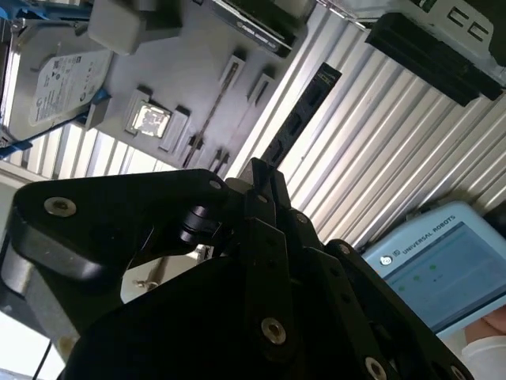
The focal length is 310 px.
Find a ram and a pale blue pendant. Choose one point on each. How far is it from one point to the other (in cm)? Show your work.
Ram: at (304, 111), depth ≈ 14.1 cm
Pale blue pendant: at (443, 262), depth ≈ 43.3 cm
Difference across the image ≈ 27.9 cm
Depth difference = 43.3 - 14.1 = 29.2 cm
Total distance = √(difference across the image² + depth difference²) = √(27.9² + 29.2²) = 40.4 cm
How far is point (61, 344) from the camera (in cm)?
6.3
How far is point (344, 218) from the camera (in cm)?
43.8
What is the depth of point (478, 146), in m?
0.381
